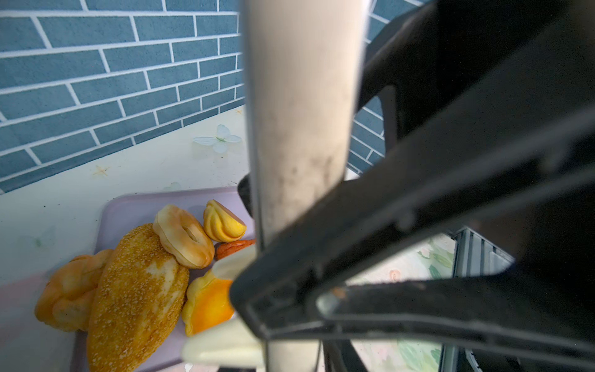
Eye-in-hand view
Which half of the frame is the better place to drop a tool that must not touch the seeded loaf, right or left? Right
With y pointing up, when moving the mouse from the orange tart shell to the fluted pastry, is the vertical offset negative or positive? Positive
